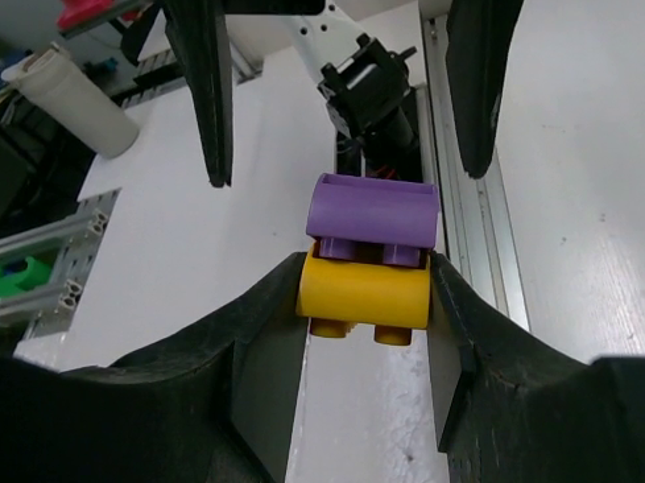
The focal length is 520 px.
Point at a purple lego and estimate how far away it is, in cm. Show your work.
Pixel: (373, 214)
Endpoints: (309, 204), (437, 217)
Size in pixels = sqrt((437 - 309)^2 + (217 - 204)^2) = 129 px
Real size: about 3.2 cm
Depth = focal length * real size / size in pixels = 520 * 3.2 / 129 = 12.9 cm
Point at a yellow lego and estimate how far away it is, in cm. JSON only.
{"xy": [366, 290], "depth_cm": 12.5}
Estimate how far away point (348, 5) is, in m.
0.80
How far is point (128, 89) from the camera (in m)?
1.02
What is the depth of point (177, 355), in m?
0.07
